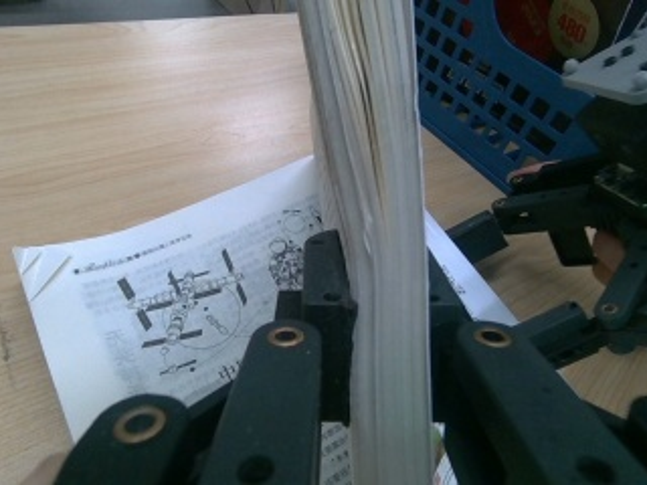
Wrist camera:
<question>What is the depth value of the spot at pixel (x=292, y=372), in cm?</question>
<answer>6.5cm.</answer>
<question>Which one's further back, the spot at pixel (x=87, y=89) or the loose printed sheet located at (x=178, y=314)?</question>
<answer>It would be the spot at pixel (x=87, y=89).</answer>
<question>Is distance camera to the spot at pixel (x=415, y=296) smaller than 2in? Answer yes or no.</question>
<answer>No</answer>
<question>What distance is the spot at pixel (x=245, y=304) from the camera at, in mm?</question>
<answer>208mm.</answer>
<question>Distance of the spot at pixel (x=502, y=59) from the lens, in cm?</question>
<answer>Somewhere near 30.8cm.</answer>
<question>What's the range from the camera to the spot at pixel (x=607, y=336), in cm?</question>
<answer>About 16.7cm.</answer>
